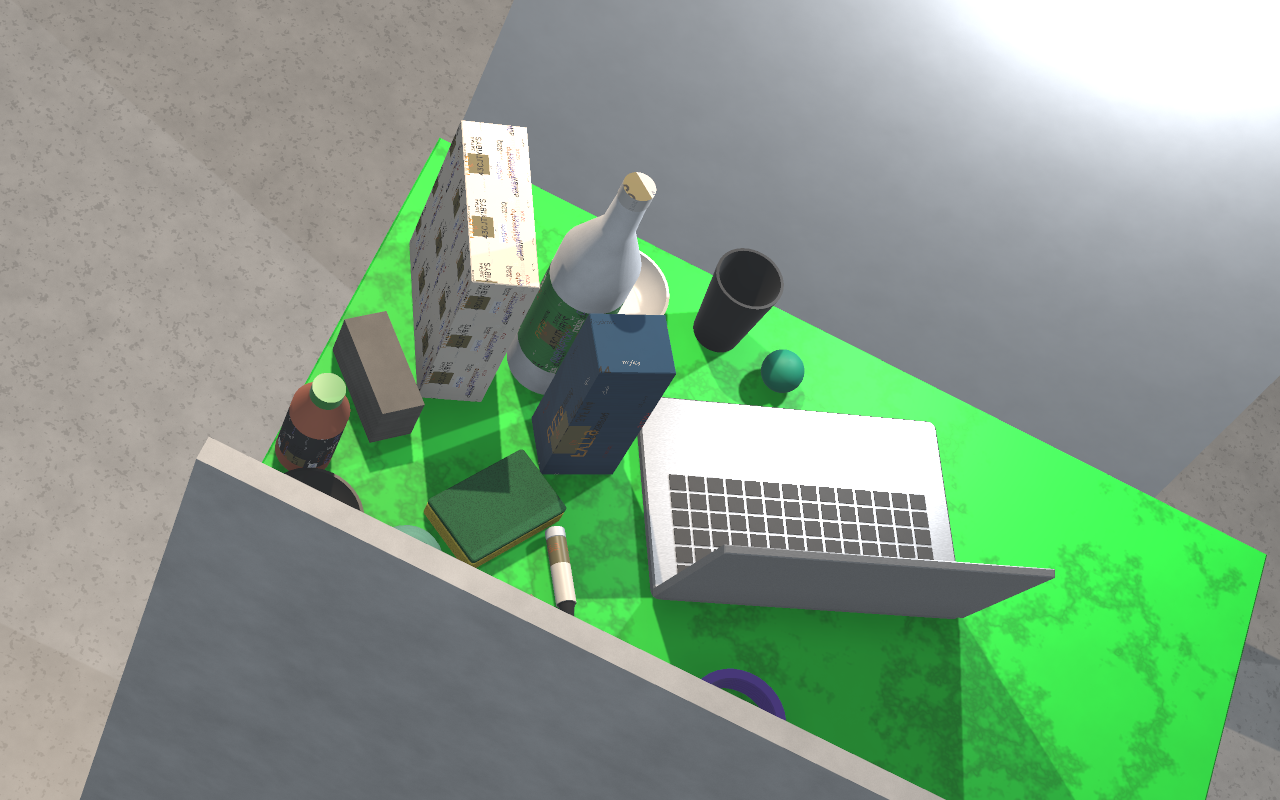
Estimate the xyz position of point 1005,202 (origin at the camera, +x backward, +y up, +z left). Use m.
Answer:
(-2.833, 0.218, -0.404)

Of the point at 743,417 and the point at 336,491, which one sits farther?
the point at 743,417

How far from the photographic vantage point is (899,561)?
7.314ft

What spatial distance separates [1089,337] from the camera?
295.8cm

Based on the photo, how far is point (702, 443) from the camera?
245.1 cm

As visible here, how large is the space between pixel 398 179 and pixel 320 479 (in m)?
1.282

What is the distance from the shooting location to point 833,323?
3.099 meters

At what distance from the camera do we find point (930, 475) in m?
2.515

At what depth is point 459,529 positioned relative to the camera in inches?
90.92

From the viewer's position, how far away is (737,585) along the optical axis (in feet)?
7.565

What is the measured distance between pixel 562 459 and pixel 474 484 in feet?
0.292

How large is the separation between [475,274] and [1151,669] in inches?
31.01

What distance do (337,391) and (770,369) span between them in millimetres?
469

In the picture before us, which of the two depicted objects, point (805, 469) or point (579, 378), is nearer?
point (579, 378)

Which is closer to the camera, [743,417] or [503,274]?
[503,274]

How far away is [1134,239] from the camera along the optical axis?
9.212 ft

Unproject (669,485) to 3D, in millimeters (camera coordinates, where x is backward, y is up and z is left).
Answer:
(-2416, -81, -28)

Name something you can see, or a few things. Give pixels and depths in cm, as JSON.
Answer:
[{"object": "box", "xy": [473, 261], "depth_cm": 223.5}, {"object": "laptop", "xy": [807, 506], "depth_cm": 245.1}]
